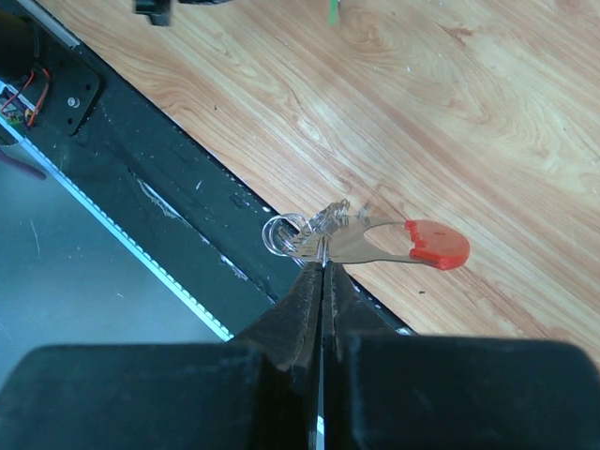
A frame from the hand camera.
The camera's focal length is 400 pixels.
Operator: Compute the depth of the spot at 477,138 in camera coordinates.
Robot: approx. 30.0 cm
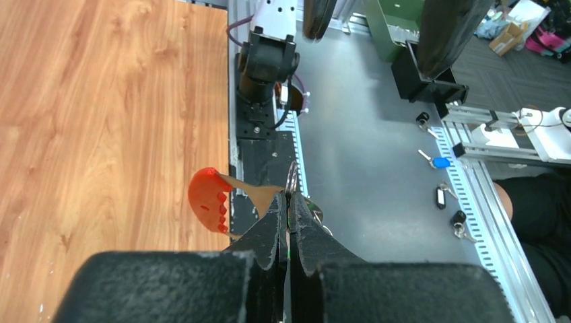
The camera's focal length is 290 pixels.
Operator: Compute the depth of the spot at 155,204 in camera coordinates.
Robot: approx. 41.2 cm
